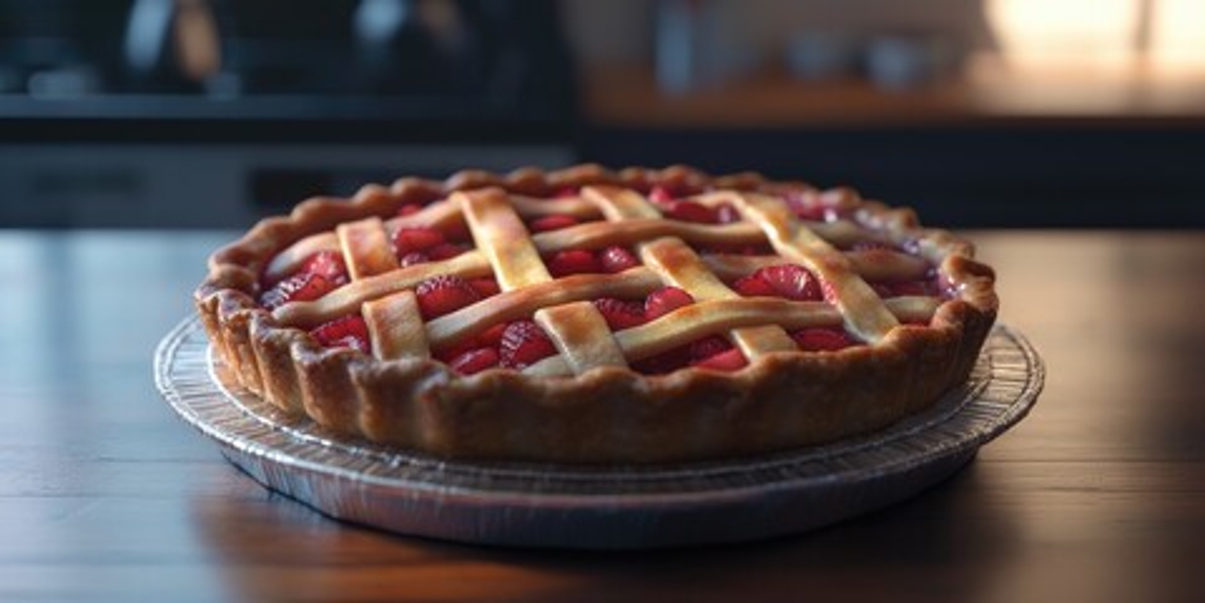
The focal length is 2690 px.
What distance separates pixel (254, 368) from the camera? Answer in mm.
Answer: ~833 mm
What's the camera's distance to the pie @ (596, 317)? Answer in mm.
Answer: ~818 mm
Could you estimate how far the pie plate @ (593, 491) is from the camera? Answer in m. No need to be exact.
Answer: ~0.76 m
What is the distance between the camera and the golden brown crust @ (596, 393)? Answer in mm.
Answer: ~772 mm
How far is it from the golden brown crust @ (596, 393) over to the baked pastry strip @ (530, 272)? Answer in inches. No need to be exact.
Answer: ~4 in
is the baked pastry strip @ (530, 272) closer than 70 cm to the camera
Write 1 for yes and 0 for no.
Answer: 0
